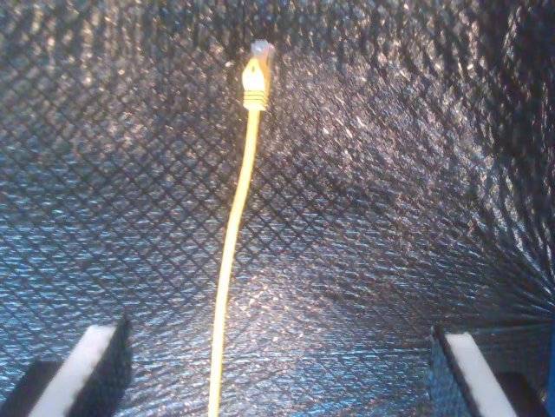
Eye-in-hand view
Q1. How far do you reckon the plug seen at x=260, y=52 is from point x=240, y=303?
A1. 14.3 centimetres

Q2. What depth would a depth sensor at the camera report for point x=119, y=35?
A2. 28.5 centimetres

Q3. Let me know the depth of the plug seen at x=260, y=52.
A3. 29.4 centimetres

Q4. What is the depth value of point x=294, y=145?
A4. 30.3 centimetres

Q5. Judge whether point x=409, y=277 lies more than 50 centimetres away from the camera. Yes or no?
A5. no

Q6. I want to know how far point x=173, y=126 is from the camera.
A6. 29.5 centimetres

